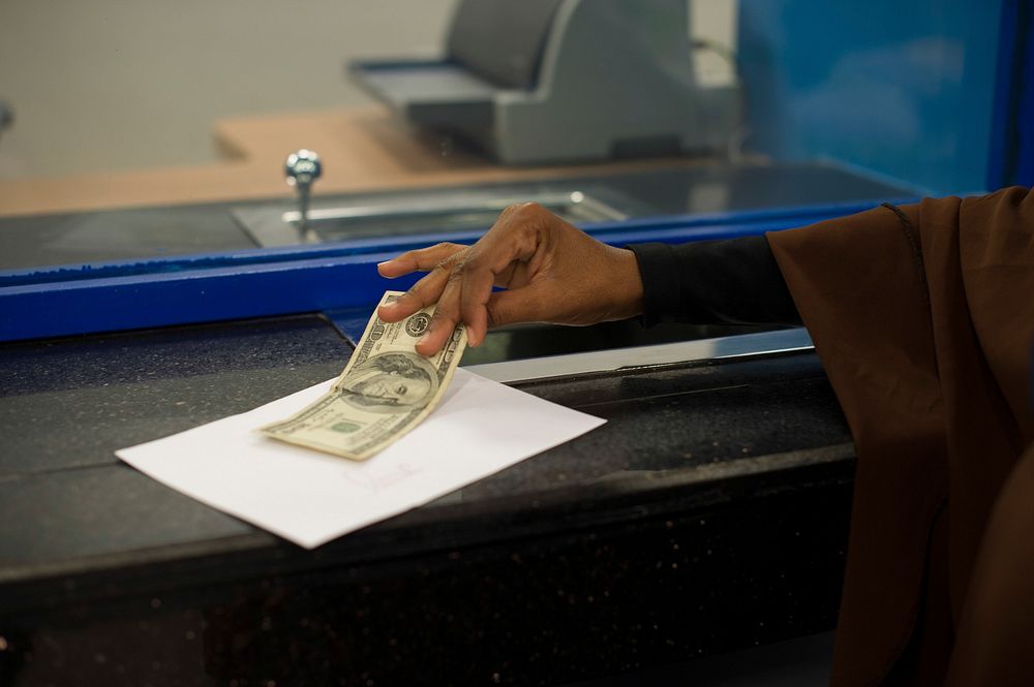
width (the hundred dollar bill) (m):
0.056
length (the metal transaction tray) (m):
0.314
